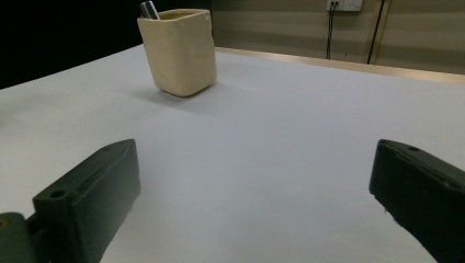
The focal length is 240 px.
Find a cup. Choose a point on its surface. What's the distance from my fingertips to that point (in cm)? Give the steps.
Where the fingertips would meet: at (250, 145), depth ~ 11.2 cm
Cup: at (177, 35), depth ~ 29.9 cm
Forward = object depth - fingertip depth = 29.9 - 11.2 = 18.7 cm
Right of the fingertips ~ -7.8 cm
Down from the fingertips ~ -12.7 cm
Distance = sqrt(forward**2 + right**2 + down**2) = sqrt(18.7**2 + (-7.8)**2 + (-12.7)**2) = 23.9 cm
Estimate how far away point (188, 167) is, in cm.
22.8
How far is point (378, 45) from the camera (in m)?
1.259
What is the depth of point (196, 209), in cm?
18.6
